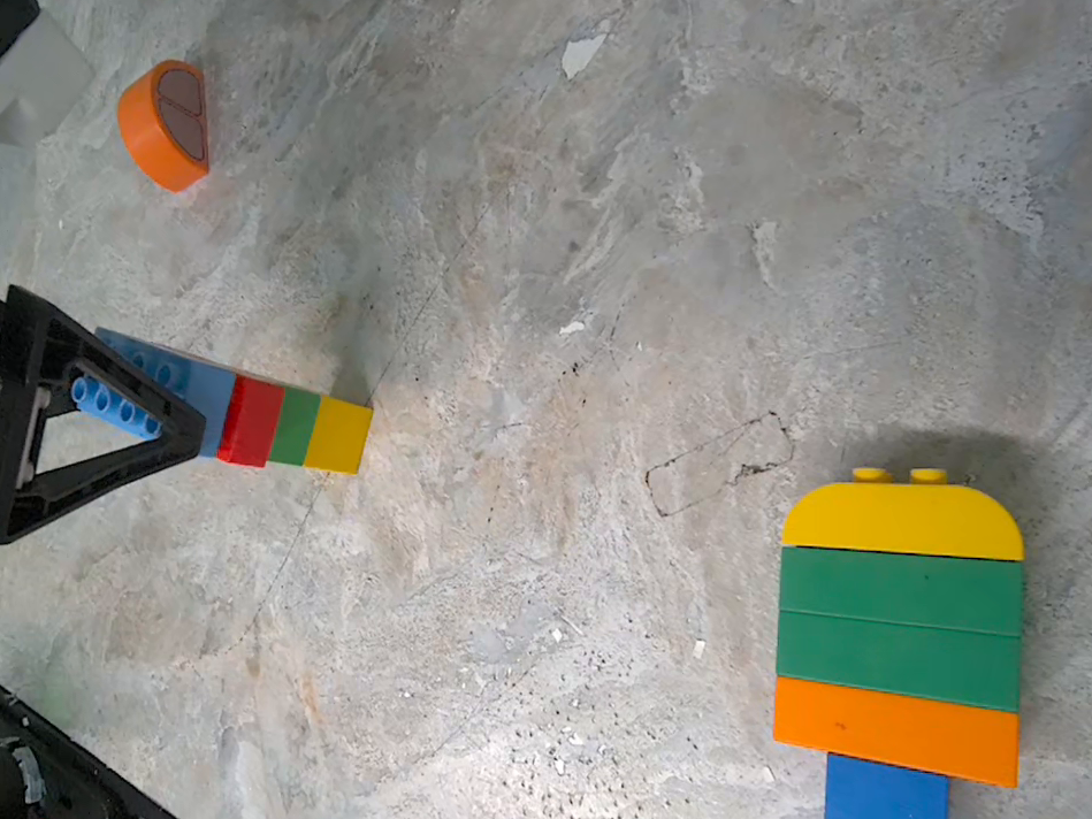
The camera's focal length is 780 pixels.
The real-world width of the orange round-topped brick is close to 0.048 metres.
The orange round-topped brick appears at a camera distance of 0.448 metres.
